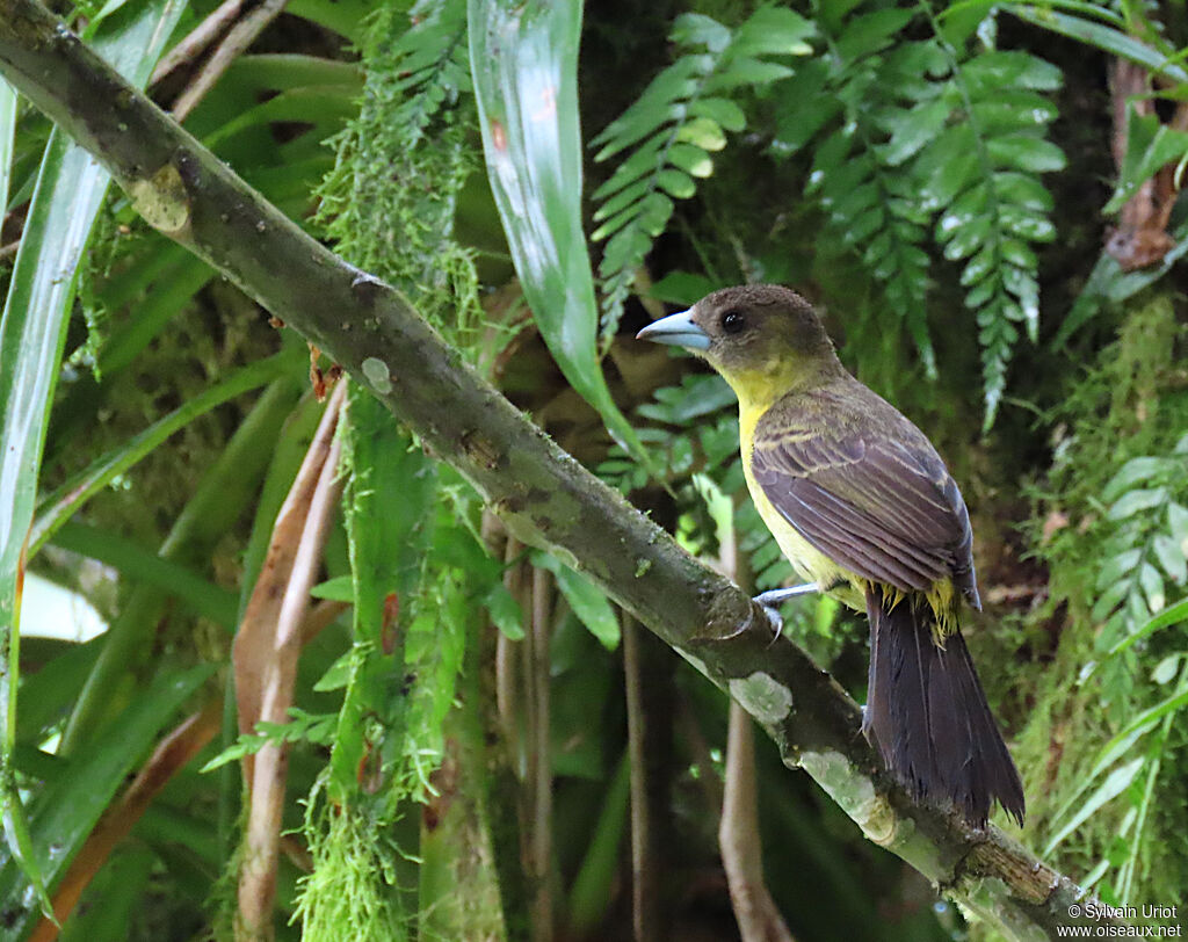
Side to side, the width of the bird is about 6 cm.
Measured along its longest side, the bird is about 16 cm.
